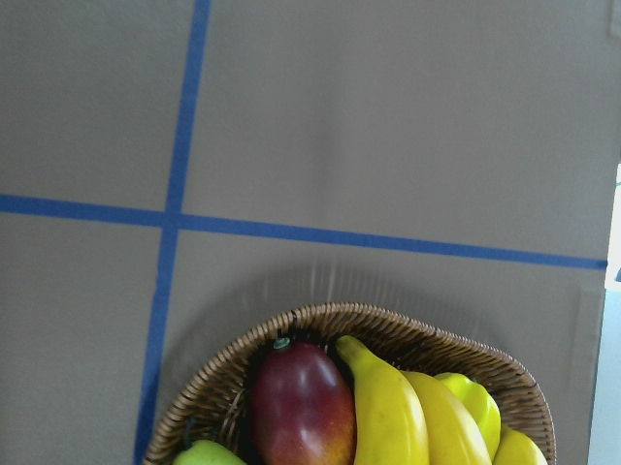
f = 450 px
When you look at this photo, can you tell me which of the two, the spot at pixel (296, 403) or the spot at pixel (555, 268), is positioned farther away from the camera that took it?
Answer:
The spot at pixel (555, 268).
How much is the distance from the spot at pixel (555, 268) to the spot at pixel (264, 109)?
Answer:
29.1cm.
Work out how far the spot at pixel (486, 162) is from the camera's viewpoint.
Answer:
36.4cm.
Quick one: depth of the spot at pixel (481, 38)?
Answer:
35.7cm.
I want the one farther from the camera, the spot at pixel (381, 301) or the spot at pixel (392, 316).
Answer:
The spot at pixel (381, 301).
How far do you reckon the spot at pixel (392, 316) is from the spot at pixel (381, 301)?
Answer:
4.7cm.
Quick check: how far is the spot at pixel (486, 162) from the spot at pixel (296, 403)?
Answer:
24.3cm.
So how far away from us is the spot at pixel (264, 109) in this picture?
Answer:
29.4cm.
